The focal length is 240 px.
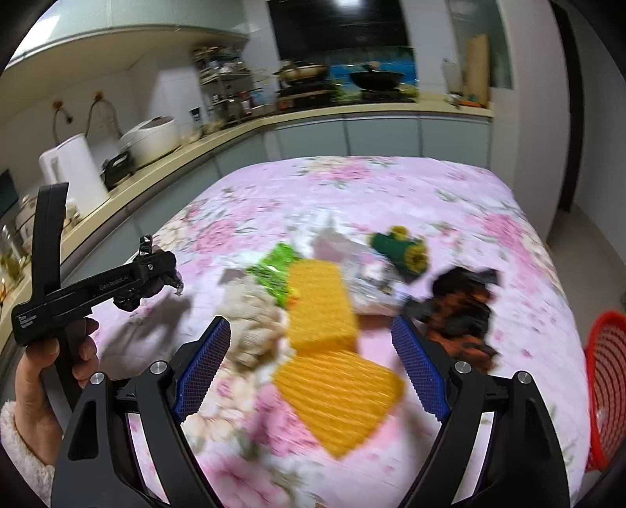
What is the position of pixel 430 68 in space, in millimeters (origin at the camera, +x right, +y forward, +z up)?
(777, 1062, 1233)

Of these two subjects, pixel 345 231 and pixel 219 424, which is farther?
pixel 345 231

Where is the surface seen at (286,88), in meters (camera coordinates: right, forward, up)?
(-0.141, 1.108, 0.942)

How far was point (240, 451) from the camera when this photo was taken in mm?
117

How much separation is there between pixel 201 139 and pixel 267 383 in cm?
122.9

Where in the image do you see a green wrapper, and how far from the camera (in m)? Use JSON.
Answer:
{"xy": [273, 270], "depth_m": 0.215}

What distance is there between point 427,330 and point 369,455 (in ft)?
0.31

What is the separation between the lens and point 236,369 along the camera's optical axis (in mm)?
173

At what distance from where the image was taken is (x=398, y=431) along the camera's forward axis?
0.11 meters

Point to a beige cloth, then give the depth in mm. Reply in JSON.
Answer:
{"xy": [254, 325], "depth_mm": 167}

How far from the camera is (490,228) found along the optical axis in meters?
0.24

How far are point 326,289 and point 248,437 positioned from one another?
125mm

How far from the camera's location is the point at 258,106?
127.8cm

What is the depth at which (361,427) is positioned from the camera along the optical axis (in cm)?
11.0

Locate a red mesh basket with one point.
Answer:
(607,391)

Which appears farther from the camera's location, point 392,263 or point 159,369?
point 392,263

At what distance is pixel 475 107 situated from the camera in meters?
0.77

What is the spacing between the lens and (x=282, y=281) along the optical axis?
204 millimetres

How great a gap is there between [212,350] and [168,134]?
1.16 meters

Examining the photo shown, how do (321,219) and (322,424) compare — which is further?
(321,219)
